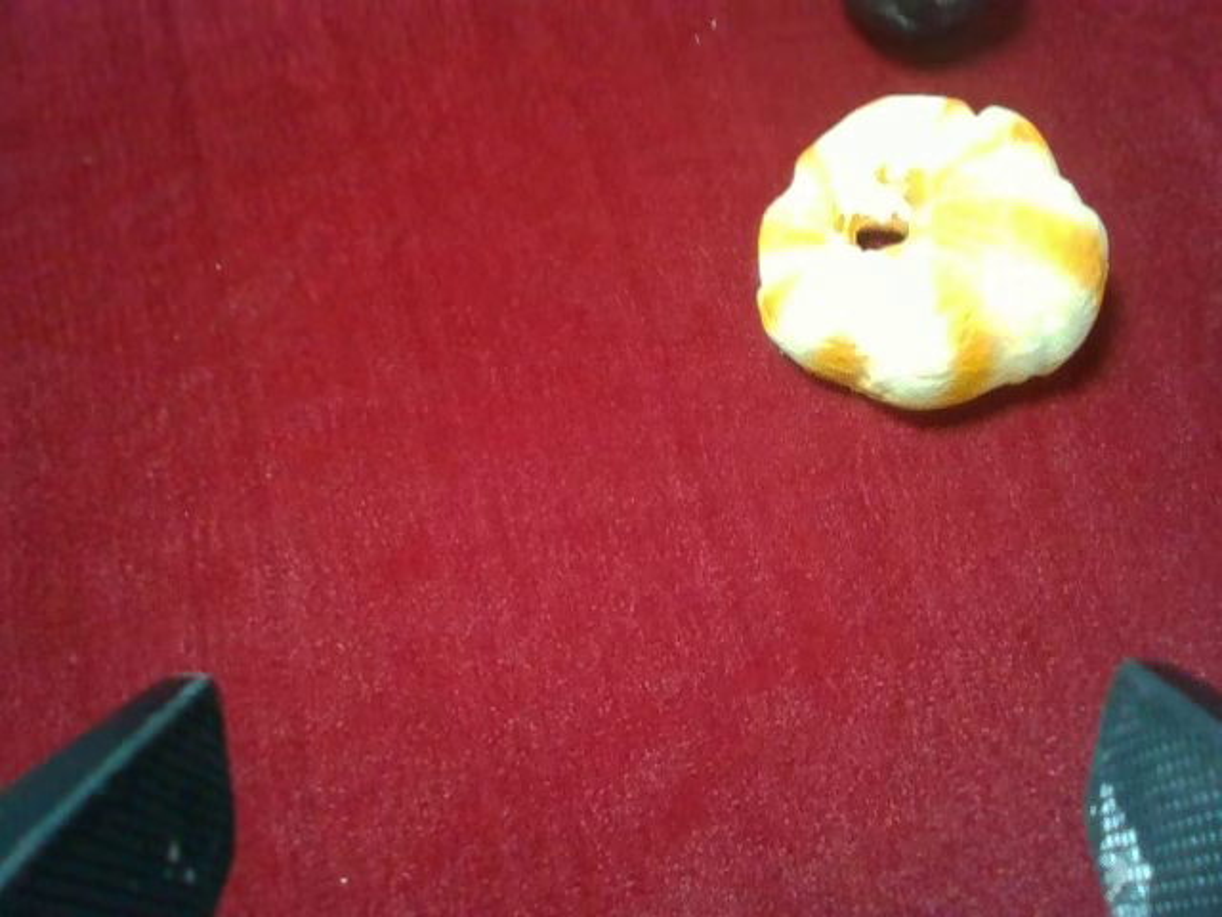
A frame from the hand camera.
Query: Jaw opening for the bread roll at (930, 251)?
[A] 10.6 cm
[B] 7.2 cm
Result: [A]
Query: depth of the bread roll at (930, 251)
[A] 35.2 cm
[B] 13.6 cm
[C] 21.9 cm
Result: [A]
